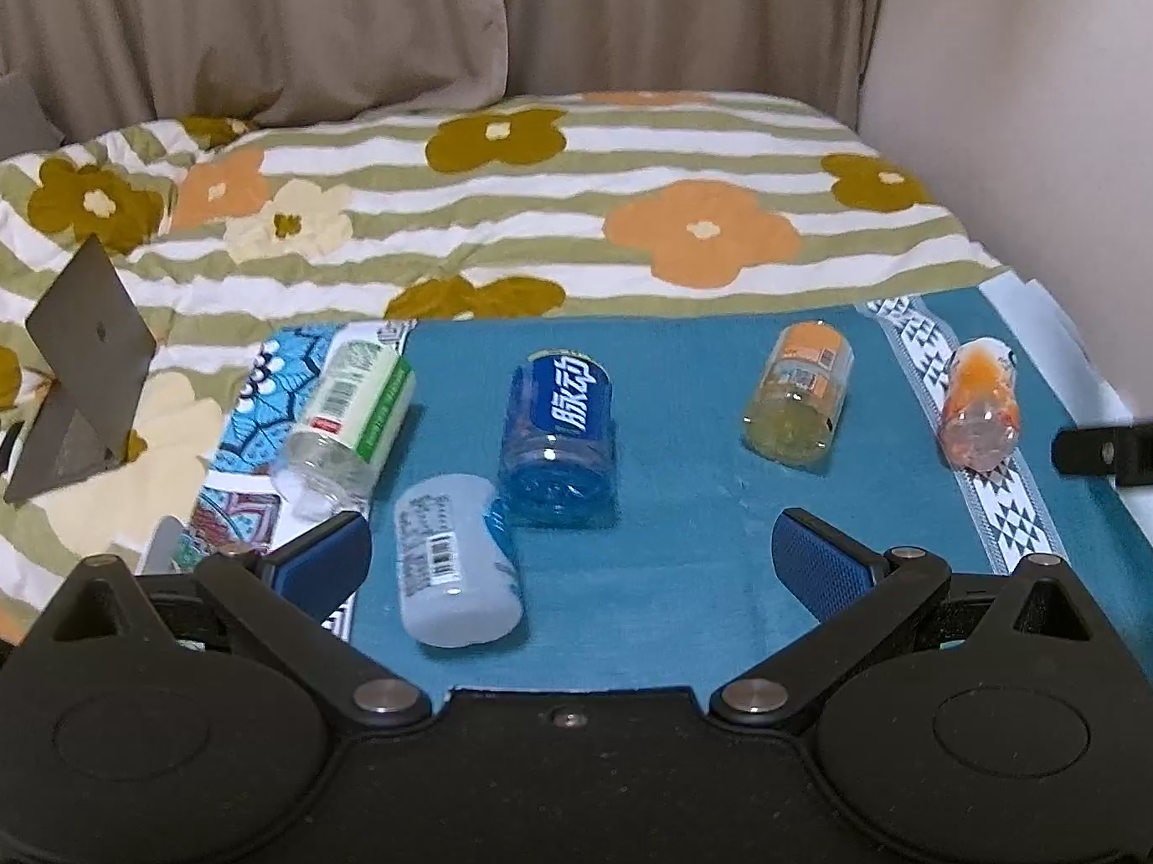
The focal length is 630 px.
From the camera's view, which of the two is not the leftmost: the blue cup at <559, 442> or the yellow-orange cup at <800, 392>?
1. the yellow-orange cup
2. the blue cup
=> 1
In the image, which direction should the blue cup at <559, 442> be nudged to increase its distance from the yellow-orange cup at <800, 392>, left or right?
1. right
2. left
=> 2
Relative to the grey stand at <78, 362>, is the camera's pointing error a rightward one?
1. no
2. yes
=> 2
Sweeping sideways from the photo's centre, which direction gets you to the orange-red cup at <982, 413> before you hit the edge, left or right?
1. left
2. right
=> 2
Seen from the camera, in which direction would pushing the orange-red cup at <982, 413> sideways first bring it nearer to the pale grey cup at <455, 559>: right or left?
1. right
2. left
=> 2
